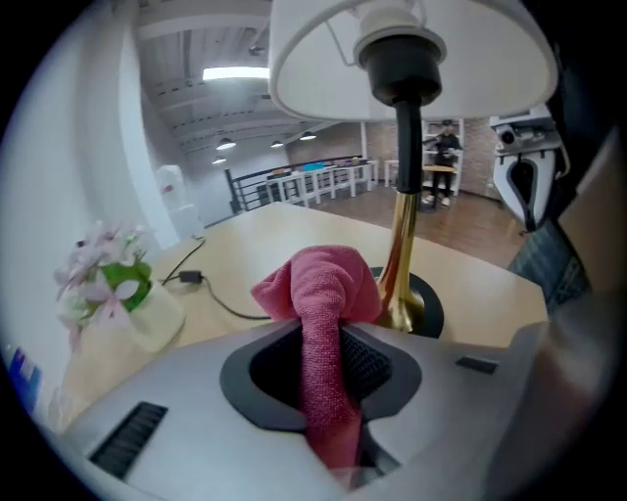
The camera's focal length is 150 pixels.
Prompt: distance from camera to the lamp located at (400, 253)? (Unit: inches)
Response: about 4.3 in

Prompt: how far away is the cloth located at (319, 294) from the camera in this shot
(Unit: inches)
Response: about 4.0 in

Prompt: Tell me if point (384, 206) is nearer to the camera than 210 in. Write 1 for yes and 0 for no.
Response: 1

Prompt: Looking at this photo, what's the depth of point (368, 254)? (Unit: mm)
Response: about 277 mm

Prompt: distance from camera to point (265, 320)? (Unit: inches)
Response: about 7.3 in

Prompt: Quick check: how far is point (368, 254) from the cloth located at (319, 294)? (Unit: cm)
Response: about 20.5 cm

